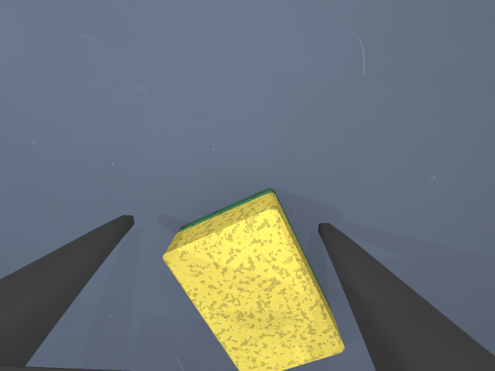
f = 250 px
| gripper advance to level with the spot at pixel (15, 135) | 14 millimeters |
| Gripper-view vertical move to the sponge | Down |
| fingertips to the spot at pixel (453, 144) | 106 millimeters right, then 37 millimeters up, then 10 millimeters forward |
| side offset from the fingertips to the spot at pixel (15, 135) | 103 millimeters left |
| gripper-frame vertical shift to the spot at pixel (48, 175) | 20 millimeters up |
